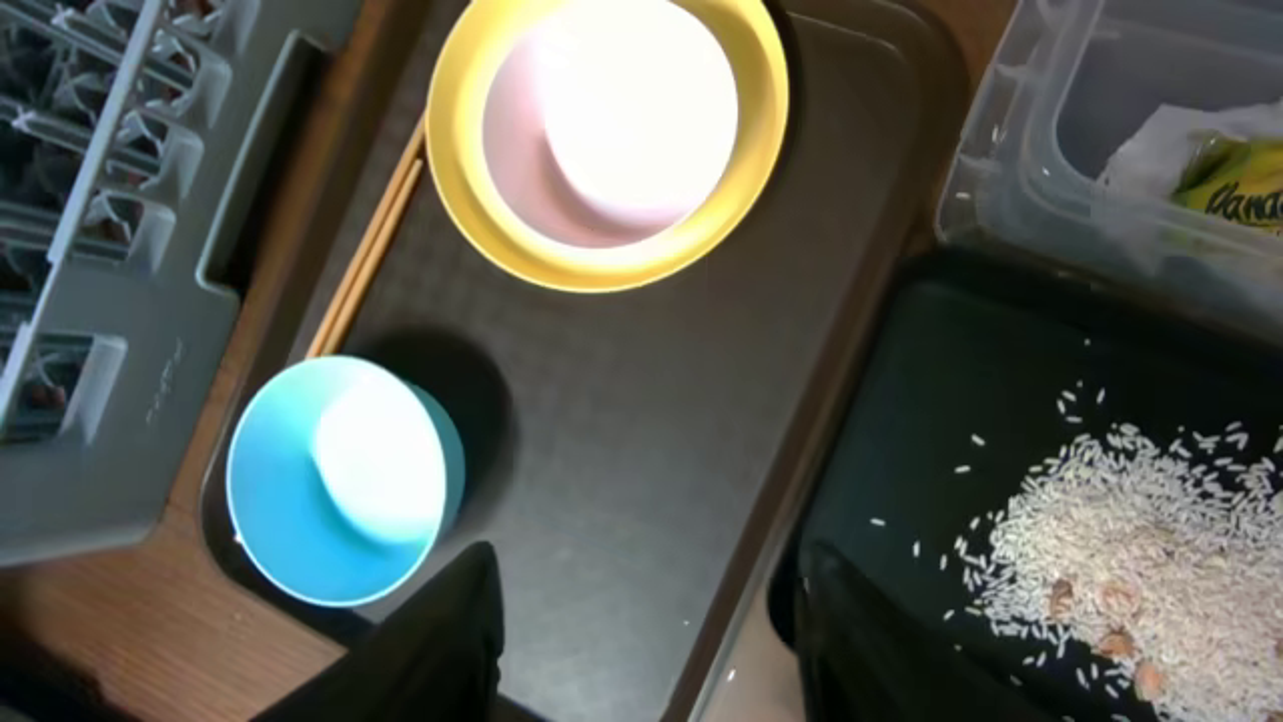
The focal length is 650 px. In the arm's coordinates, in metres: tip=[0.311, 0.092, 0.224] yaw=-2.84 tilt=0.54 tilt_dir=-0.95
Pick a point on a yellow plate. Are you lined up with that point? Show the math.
Yellow plate: pixel (466, 191)
Where the gripper would land: (725, 466)
Error right in the picture: about -0.132 m
Error up in the picture: about 0.141 m
Picture right, in the arm's axes = (cos(yaw), sin(yaw)) = (cos(-2.84), sin(-2.84)) = (-0.955, -0.297)
Picture up, in the arm's axes = (-sin(yaw), cos(yaw)) = (0.297, -0.955)
Move = error right * picture right + error up * picture up = -0.132 * (-0.955, -0.297) + 0.141 * (0.297, -0.955) = (0.168, -0.095) m
Target = tip + move = (0.311, 0.092) + (0.168, -0.095) = (0.479, -0.003) m
Length of the move = sqrt(0.168^2 + (-0.095)^2) = 0.193 m
Lined up (within 0.02 m)? 0.193 >= 0.02, so no
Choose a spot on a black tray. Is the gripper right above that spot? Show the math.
Black tray: pixel (943, 402)
Where the gripper would land: (725, 466)
Error right in the picture: about 0.102 m
Error up in the picture: about 0.032 m
Picture right, in the arm's axes = (cos(yaw), sin(yaw)) = (cos(-2.84), sin(-2.84)) = (-0.955, -0.297)
Picture up, in the arm's axes = (-sin(yaw), cos(yaw)) = (0.297, -0.955)
Move = error right * picture right + error up * picture up = 0.102 * (-0.955, -0.297) + 0.032 * (0.297, -0.955) = (-0.088, -0.061) m
Target = tip + move = (0.311, 0.092) + (-0.088, -0.061) = (0.223, 0.031) m
Length of the move = sqrt((-0.088)^2 + (-0.061)^2) = 0.107 m
Lined up (within 0.02 m)? 0.107 >= 0.02, so no
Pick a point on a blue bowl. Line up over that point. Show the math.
Blue bowl: pixel (343, 482)
Where the gripper would land: (725, 466)
Error right in the picture: about -0.210 m
Error up in the picture: about -0.013 m
Picture right, in the arm's axes = (cos(yaw), sin(yaw)) = (cos(-2.84), sin(-2.84)) = (-0.955, -0.297)
Picture up, in the arm's axes = (-sin(yaw), cos(yaw)) = (0.297, -0.955)
Move = error right * picture right + error up * picture up = -0.210 * (-0.955, -0.297) + (-0.013) * (0.297, -0.955) = (0.197, 0.075) m
Target = tip + move = (0.311, 0.092) + (0.197, 0.075) = (0.508, 0.167) m
Length of the move = sqrt(0.197^2 + 0.075^2) = 0.211 m
Already lined up (within 0.02 m)? 0.211 >= 0.02, so no
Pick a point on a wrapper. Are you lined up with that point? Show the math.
Wrapper: pixel (1223, 181)
Where the gripper would land: (725, 466)
Error right in the picture: about 0.191 m
Error up in the picture: about 0.113 m
Picture right, in the arm's axes = (cos(yaw), sin(yaw)) = (cos(-2.84), sin(-2.84)) = (-0.955, -0.297)
Picture up, in the arm's axes = (-sin(yaw), cos(yaw)) = (0.297, -0.955)
Move = error right * picture right + error up * picture up = 0.191 * (-0.955, -0.297) + 0.113 * (0.297, -0.955) = (-0.149, -0.165) m
Target = tip + move = (0.311, 0.092) + (-0.149, -0.165) = (0.162, -0.073) m
Length of the move = sqrt((-0.149)^2 + (-0.165)^2) = 0.222 m
Lined up (within 0.02 m)? 0.222 >= 0.02, so no
